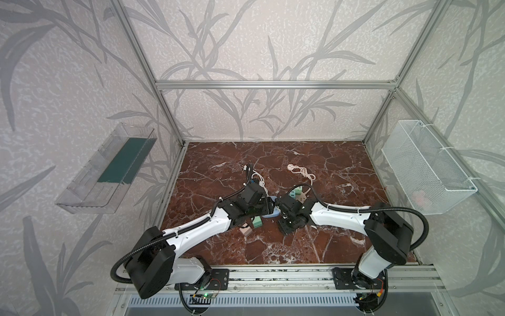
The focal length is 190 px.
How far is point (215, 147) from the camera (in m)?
1.21
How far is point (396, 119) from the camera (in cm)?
101.0
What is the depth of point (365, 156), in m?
1.17
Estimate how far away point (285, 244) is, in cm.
84.1
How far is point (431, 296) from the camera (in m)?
0.73
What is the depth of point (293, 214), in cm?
68.5
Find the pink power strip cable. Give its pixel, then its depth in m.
(295, 169), 1.094 m
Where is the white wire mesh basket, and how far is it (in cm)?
(425, 183), 80.1 cm
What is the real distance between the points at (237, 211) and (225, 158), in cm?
60.6
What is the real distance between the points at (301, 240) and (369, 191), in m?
0.46
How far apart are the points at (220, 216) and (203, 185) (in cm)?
52.4
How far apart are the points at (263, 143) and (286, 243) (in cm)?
62.3
